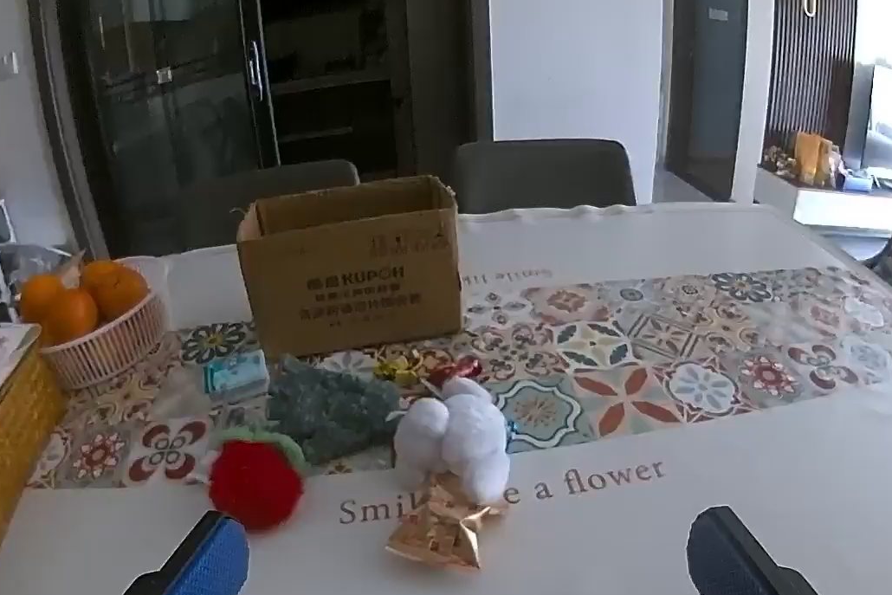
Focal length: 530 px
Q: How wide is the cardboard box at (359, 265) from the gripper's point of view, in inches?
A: The cardboard box at (359, 265): about 8.8 in.
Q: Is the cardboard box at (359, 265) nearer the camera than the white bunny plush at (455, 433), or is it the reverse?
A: The white bunny plush is closest.
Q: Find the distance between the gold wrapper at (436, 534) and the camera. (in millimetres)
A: The gold wrapper at (436, 534) sits about 359 mm away.
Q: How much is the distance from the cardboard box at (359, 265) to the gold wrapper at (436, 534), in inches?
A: It comes to 11.6 in.
